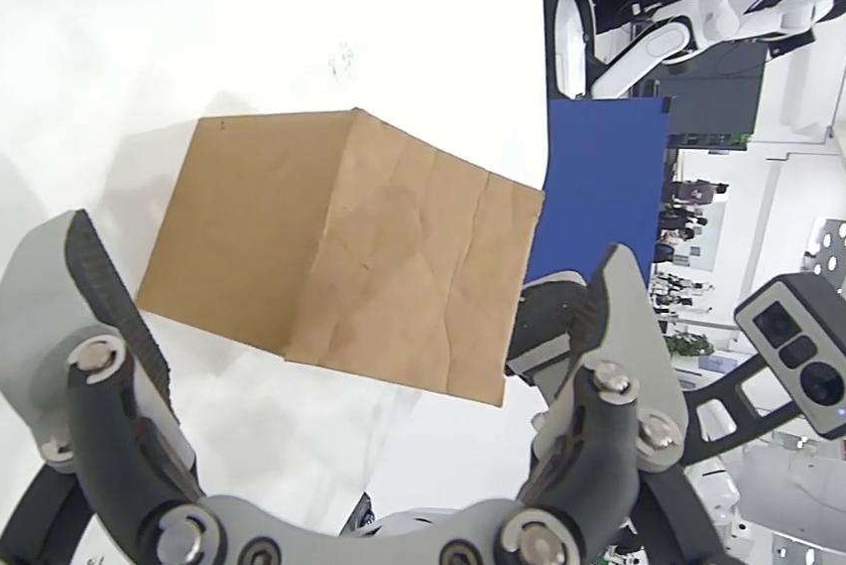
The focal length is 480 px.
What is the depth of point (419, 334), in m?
0.163
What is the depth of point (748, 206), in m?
5.186
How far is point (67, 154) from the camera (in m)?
0.154
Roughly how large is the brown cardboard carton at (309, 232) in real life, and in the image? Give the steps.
Actual size ≈ 15.2 cm
Endpoints: (128, 193), (522, 278)
Size in the image = sqrt((522 - 128)^2 + (278 - 193)^2) = 403 px
